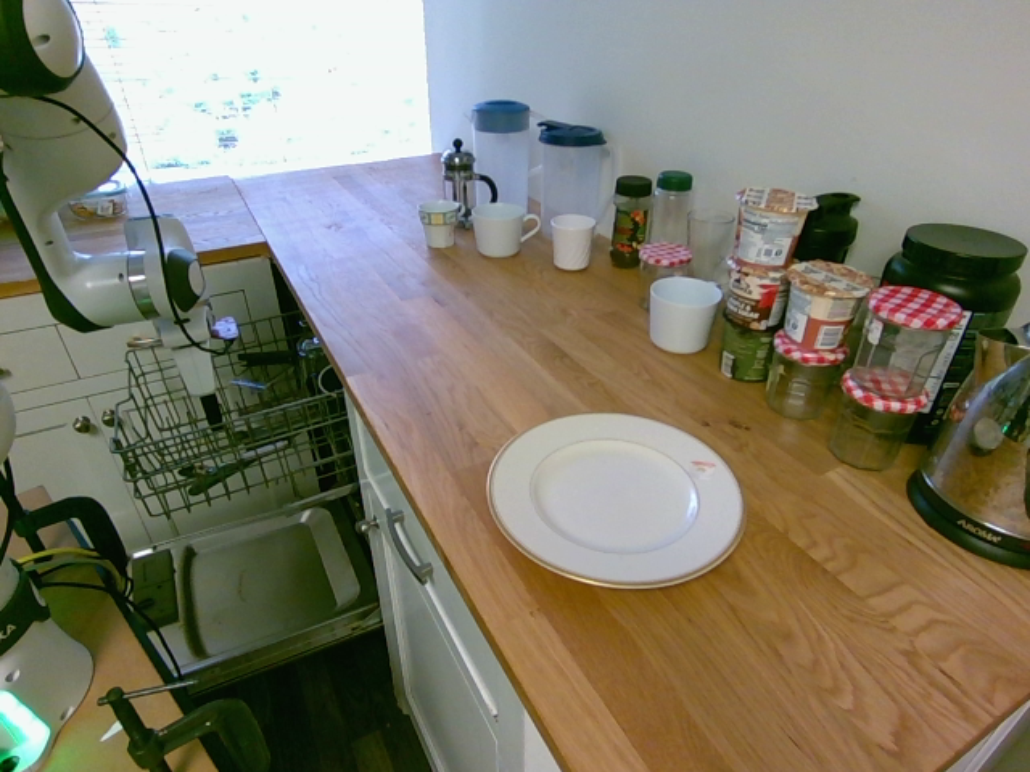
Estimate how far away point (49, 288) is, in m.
0.768
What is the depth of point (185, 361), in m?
0.901
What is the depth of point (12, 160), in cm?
66.0
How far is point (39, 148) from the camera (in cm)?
62.2
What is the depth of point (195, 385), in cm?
91.4
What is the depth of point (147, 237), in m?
0.846
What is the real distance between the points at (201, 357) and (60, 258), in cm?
21.8
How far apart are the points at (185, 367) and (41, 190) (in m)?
0.303
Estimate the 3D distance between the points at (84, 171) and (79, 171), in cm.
0.4
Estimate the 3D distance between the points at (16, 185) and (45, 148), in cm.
7.9
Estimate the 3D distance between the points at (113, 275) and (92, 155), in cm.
20.3
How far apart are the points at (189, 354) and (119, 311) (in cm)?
11.4
